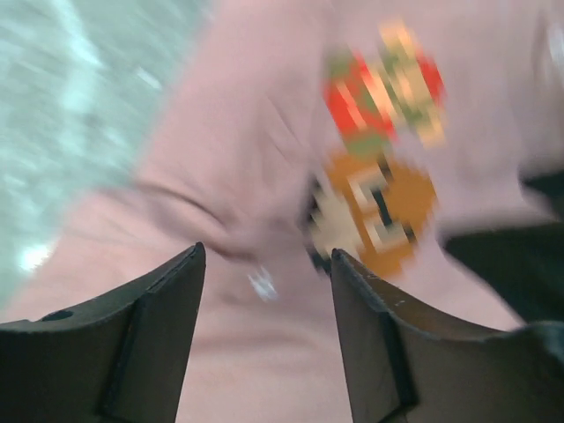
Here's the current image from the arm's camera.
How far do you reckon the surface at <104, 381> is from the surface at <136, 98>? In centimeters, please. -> 21.4cm
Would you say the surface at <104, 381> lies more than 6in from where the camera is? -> no
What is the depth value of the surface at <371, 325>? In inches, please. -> 3.3in.
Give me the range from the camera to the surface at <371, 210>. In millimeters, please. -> 262mm, roughly.
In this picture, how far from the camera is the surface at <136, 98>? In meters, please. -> 0.237m.
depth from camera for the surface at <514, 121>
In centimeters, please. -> About 28.2cm.
